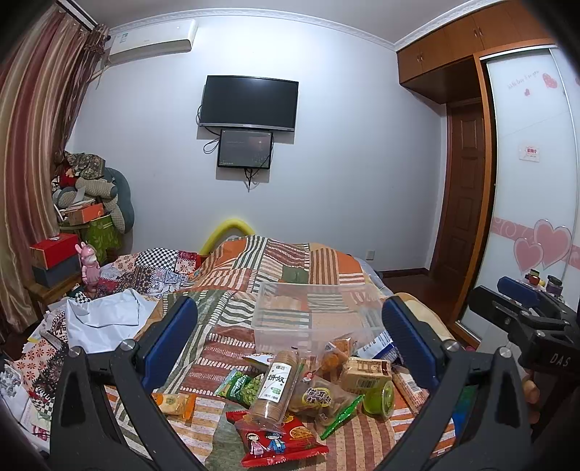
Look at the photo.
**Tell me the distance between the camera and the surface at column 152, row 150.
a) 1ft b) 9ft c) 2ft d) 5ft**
d

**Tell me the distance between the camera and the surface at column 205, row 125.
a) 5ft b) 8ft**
a

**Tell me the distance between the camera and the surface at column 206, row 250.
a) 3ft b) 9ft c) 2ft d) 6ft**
d

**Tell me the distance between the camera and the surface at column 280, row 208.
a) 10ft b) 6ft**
b

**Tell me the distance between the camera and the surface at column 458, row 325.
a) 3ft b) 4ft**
b

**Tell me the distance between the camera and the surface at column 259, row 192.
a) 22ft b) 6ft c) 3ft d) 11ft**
b

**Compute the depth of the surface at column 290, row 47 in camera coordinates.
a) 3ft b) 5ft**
b

